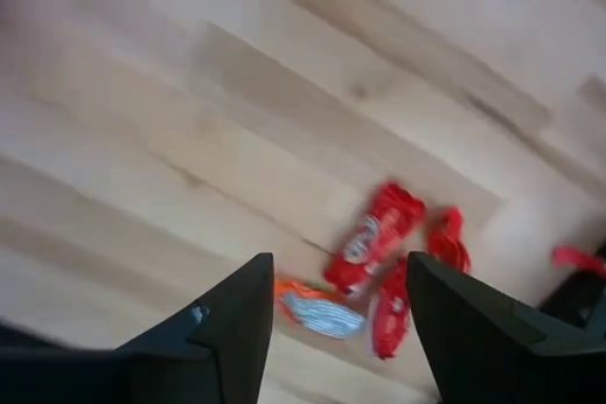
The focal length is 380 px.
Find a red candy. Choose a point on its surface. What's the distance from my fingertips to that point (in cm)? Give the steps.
Where the fingertips would meet: at (351, 273), depth ≈ 10.9 cm
Red candy: at (395, 214), depth ≈ 24.3 cm
Ahead = object depth - fingertip depth = 24.3 - 10.9 = 13.4 cm
Right of the fingertips ≈ 4.1 cm
Down from the fingertips ≈ -1.5 cm
Total distance = sqrt(ahead^2 + right^2 + down^2) = sqrt(13.4^2 + 4.1^2 + (-1.5)^2) = 14.1 cm
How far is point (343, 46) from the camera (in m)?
0.21
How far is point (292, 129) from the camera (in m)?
0.23
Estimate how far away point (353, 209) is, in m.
0.26
